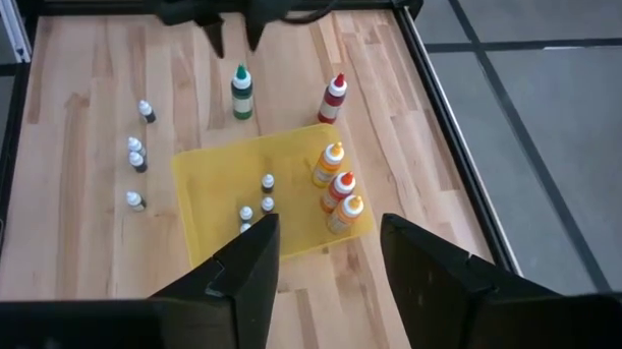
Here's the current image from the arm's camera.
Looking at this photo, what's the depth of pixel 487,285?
The depth at pixel 487,285 is 0.064 metres.
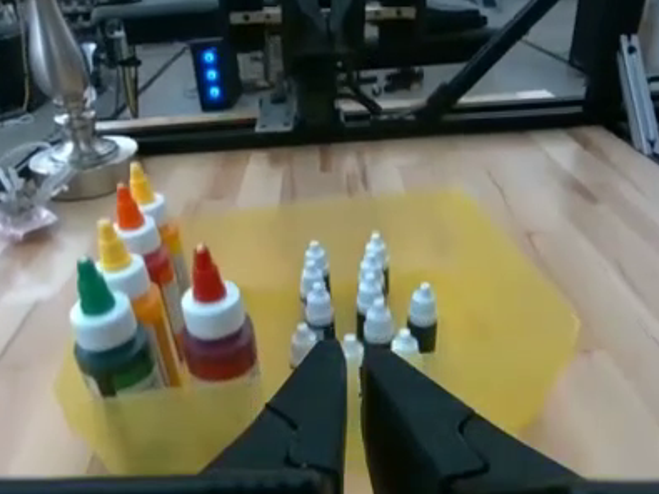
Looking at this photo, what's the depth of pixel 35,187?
The depth at pixel 35,187 is 0.575 metres.
